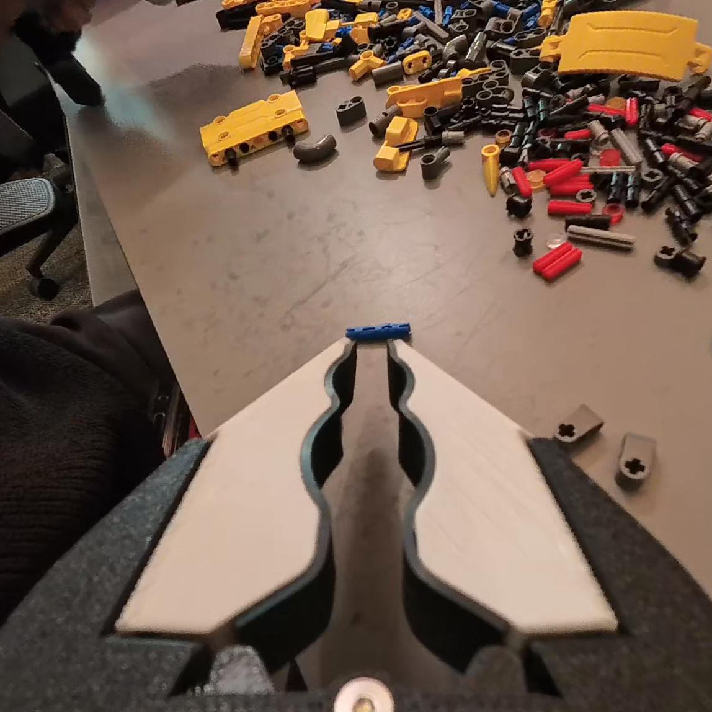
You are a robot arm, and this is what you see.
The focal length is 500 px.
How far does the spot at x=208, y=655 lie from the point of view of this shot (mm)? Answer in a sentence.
The depth of the spot at x=208, y=655 is 60 millimetres.

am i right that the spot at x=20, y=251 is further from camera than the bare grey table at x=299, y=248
Yes.

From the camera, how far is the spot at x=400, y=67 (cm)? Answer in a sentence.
Measured from the camera, the spot at x=400, y=67 is 27.8 centimetres away.

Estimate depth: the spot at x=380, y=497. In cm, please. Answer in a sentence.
The distance between the lens and the spot at x=380, y=497 is 15.2 centimetres.

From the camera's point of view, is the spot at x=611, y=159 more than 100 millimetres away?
Yes.

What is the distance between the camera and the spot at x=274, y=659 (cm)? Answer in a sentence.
From the lens, the spot at x=274, y=659 is about 6.8 centimetres away.

